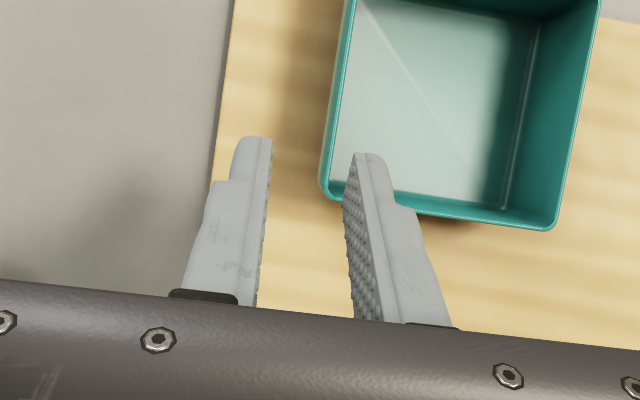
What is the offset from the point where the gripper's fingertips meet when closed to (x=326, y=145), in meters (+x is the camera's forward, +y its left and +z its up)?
(0.051, -0.006, 0.014)

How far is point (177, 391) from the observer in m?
0.064

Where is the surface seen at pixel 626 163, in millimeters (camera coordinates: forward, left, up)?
(260, -155, 18)

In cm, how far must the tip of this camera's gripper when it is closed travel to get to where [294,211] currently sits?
8.5

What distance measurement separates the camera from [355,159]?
0.156 m

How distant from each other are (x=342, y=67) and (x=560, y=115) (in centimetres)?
9.7

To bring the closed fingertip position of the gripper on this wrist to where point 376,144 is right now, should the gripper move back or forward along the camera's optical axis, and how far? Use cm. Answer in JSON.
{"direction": "forward", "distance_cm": 8.0}

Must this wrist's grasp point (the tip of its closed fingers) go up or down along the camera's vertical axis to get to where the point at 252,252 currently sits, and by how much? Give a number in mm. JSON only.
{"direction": "down", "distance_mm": 20}

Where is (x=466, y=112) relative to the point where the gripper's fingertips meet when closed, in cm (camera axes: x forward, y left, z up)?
(8.2, -7.4, 3.3)

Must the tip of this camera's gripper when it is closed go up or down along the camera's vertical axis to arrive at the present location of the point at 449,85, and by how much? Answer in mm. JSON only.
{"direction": "up", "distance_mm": 45}

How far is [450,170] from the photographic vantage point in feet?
0.818

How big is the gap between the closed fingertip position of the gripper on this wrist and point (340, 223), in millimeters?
89

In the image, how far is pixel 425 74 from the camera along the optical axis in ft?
0.798

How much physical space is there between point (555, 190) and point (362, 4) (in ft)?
0.390

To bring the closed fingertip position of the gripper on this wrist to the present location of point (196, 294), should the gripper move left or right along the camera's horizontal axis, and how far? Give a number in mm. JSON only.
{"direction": "left", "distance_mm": 18}

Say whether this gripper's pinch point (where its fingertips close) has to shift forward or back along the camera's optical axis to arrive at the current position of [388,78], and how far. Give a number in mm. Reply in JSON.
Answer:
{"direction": "forward", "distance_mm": 77}

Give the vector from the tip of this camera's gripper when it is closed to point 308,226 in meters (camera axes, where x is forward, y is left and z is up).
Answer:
(0.085, 0.002, -0.022)

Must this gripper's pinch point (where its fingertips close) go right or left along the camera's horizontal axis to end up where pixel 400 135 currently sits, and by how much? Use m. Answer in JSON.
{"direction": "right", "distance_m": 0.042}

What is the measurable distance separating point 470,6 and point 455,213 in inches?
3.96

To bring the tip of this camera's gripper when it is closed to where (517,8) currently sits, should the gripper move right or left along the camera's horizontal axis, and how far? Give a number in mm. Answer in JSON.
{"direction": "right", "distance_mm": 93}
